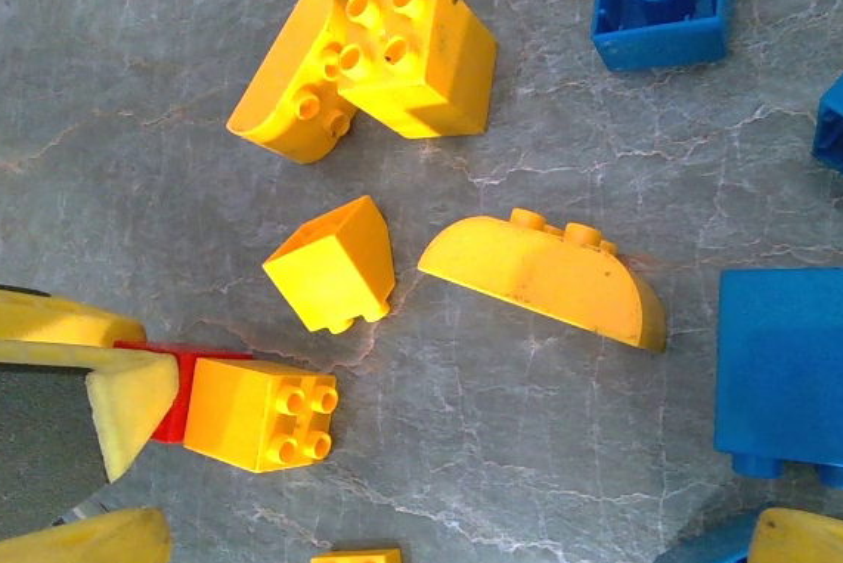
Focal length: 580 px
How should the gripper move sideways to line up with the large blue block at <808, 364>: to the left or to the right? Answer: right
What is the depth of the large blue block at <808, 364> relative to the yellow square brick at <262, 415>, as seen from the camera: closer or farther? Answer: closer
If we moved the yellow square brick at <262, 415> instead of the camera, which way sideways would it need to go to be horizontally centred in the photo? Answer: right
